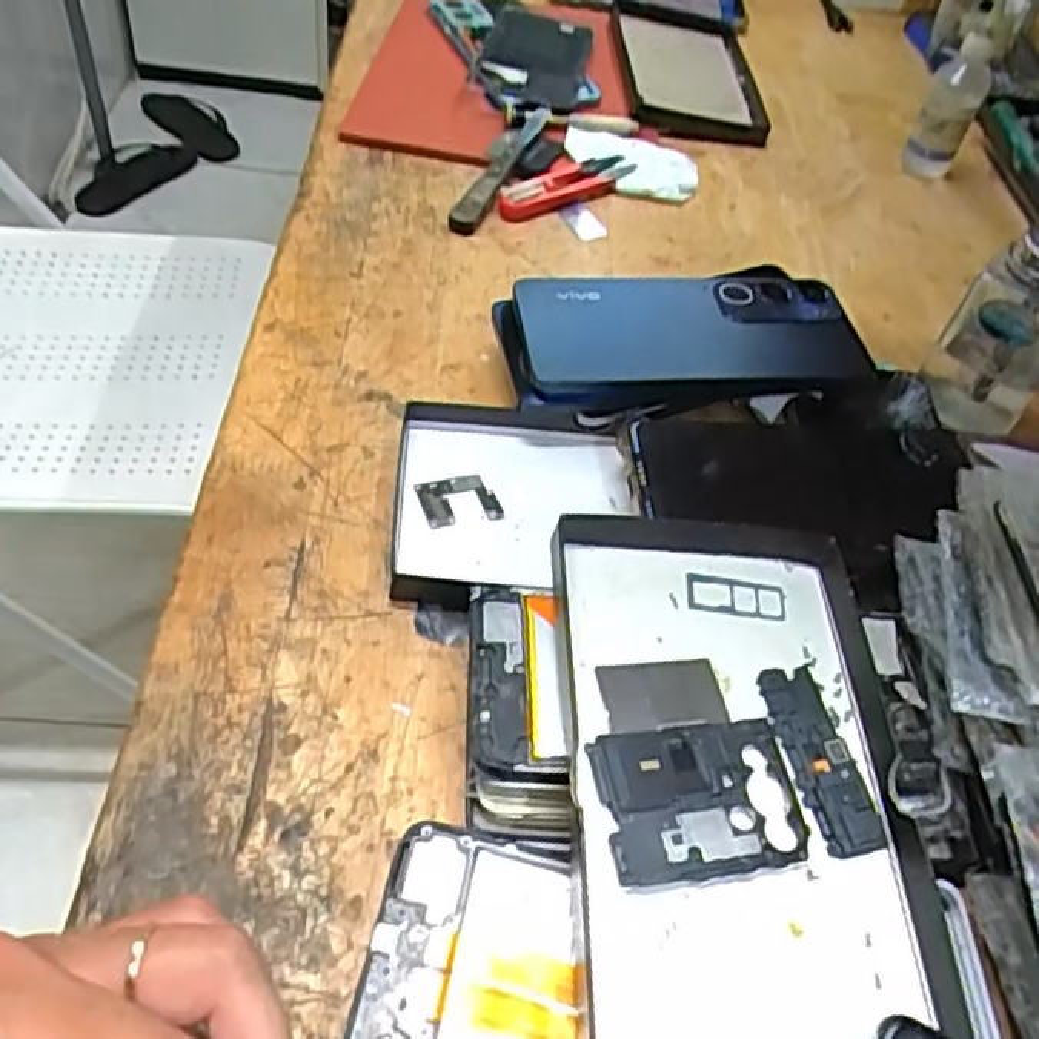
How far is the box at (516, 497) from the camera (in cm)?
41.2
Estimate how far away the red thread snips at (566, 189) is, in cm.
57.8
